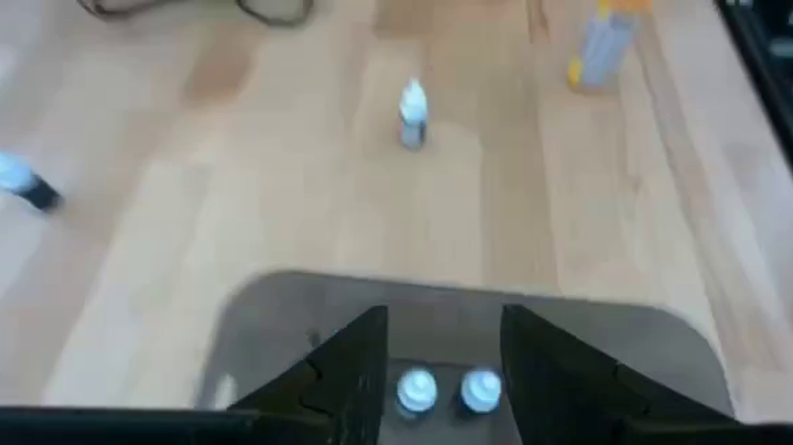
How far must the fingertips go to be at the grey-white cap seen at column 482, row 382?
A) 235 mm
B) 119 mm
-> B) 119 mm
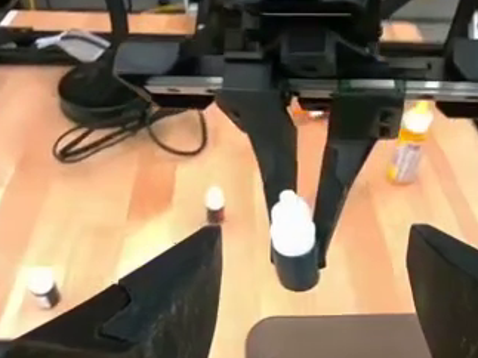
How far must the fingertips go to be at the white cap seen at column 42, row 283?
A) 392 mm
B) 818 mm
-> A) 392 mm
